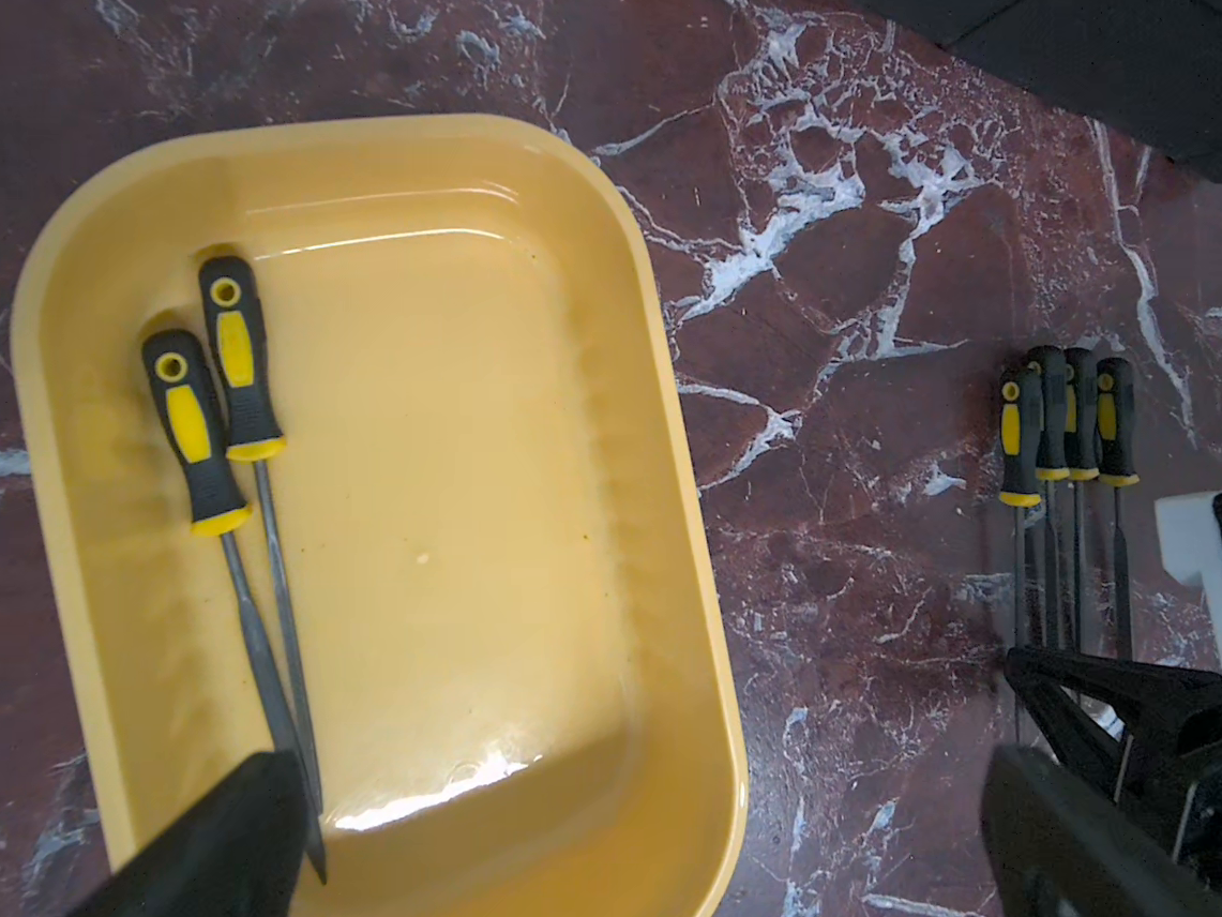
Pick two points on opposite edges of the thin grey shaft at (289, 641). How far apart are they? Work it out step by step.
Real span ≈ 10.9 cm
Endpoints: (259, 460), (317, 808)
Span in the image = √((317 - 259)² + (808 - 460)²) = 353 px
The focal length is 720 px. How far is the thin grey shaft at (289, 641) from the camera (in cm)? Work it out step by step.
Distance from the camera = focal length × real span / span in the image = 720 × 10.9 / 353 = 22.2 cm
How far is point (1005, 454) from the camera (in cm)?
34.7
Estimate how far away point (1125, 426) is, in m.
0.369
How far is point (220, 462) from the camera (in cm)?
22.6
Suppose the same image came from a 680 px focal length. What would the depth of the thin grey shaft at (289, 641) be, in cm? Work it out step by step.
Distance from the camera = focal length × real span / span in the image = 680 × 10.9 / 353 = 21.0 cm
